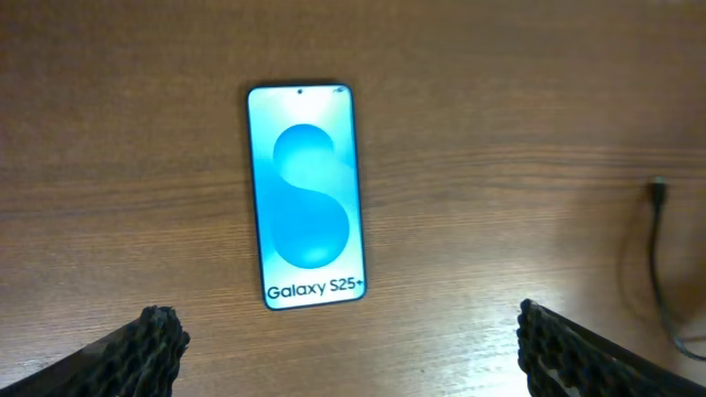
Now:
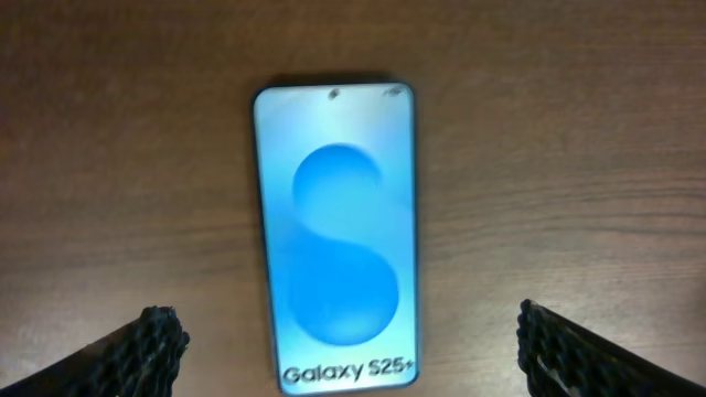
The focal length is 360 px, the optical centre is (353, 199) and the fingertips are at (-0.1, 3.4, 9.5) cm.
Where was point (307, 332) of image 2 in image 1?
[285, 259]
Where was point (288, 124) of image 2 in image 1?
[270, 111]
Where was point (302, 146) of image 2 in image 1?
[280, 126]
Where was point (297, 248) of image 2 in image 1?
[277, 196]
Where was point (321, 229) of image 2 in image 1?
[295, 183]
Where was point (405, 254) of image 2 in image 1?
[352, 202]
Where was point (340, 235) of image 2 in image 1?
[308, 188]
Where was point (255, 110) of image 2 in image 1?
[248, 102]
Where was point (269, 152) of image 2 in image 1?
[258, 130]
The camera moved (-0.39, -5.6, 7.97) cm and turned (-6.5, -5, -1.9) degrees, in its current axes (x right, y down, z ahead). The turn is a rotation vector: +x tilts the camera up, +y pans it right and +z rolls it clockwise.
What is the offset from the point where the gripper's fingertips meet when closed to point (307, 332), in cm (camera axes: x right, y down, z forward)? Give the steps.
In image 1: (285, 259)
Lens distortion: small
Without the rotation = (285, 259) rotated by (6.5, 5, 1.9) degrees = (316, 215)
Parallax in y = 215 - 332 = -117 px
Pixels from centre = 215 - 199 = 16 px
Depth = (focal length * move down - pixels from centre * move ahead) / parallax = (360 * (-5.6) - 16 * 7.97) / (-117) = (-2016 - 127.52) / (-117) = -2143.52 / (-117) = 18.3 cm
Right of the camera = (x - centre x) * depth / focal length = (307 - 353) * 18.3 / 360 = -2.3 cm
Down from the camera = (y - centre y) * depth / focal length = (332 - 199) * 18.3 / 360 = 6.8 cm
Offset = (right, down, depth) - fingertips = (-2.3, 6.8, 18.3) - (-0.1, 3.4, 9.5) = (-2.2, 3.4, 8.8) cm
Between the fingers? no
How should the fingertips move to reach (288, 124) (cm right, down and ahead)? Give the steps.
In image 1: (270, 111)
Lens distortion: small
Without the rotation = (270, 111) rotated by (6.5, 5, 1.9) degrees = (304, 66)
Parallax in y = 66 - 124 = -58 px
Pixels from centre = 66 - 199 = -133 px
Depth = (focal length * move down - pixels from centre * move ahead) / parallax = (360 * (-5.6) - (-133) * 7.97) / (-58) = (-2016 - (-1060.01)) / (-58) = -955.99 / (-58) = 16.5 cm
Right of the camera = (x - centre x) * depth / focal length = (288 - 353) * 16.5 / 360 = -3.0 cm
Down from the camera = (y - centre y) * depth / focal length = (124 - 199) * 16.5 / 360 = -3.4 cm
Offset = (right, down, depth) - fingertips = (-3.0, -3.4, 16.5) - (-0.1, 3.4, 9.5) = (-2.9, -6.8, 7.0) cm
Between the fingers? no
